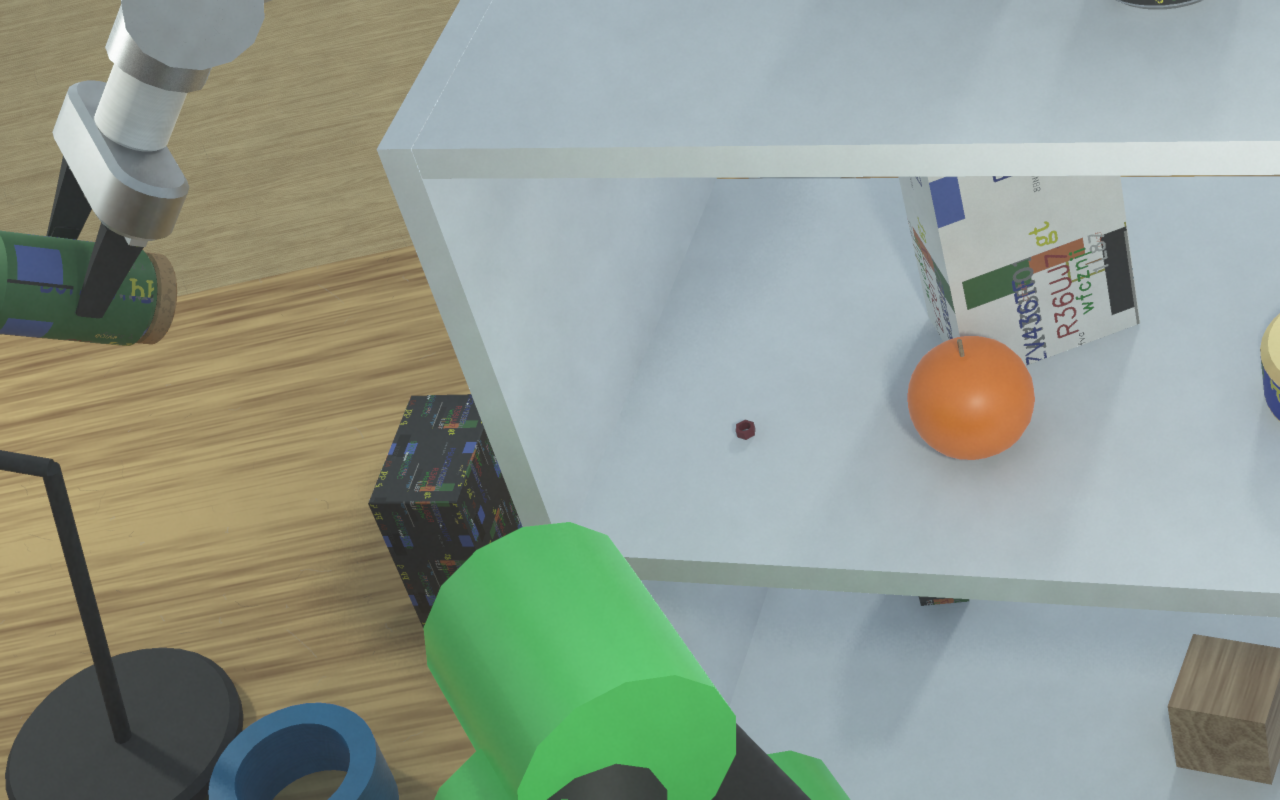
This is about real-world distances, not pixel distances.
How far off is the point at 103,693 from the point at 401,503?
0.24 metres

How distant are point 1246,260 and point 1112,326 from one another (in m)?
0.09

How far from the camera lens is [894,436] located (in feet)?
4.24

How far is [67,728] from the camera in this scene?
1665mm

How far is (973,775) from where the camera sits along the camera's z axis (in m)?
1.46

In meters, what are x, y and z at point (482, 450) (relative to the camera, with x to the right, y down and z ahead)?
(-0.101, 0.032, 1.583)

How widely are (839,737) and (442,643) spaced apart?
0.47m

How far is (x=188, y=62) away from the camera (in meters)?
1.56

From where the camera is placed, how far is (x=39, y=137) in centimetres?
376.2

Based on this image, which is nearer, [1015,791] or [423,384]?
[1015,791]

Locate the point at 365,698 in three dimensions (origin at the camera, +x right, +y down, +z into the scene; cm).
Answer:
(-18.3, 19.9, 164.5)

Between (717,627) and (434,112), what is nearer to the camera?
(434,112)

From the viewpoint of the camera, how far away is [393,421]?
184.6cm

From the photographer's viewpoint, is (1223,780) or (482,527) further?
(482,527)

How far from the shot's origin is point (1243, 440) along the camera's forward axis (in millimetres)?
1231

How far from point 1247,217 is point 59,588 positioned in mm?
909

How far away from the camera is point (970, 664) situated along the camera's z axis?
1.52 m
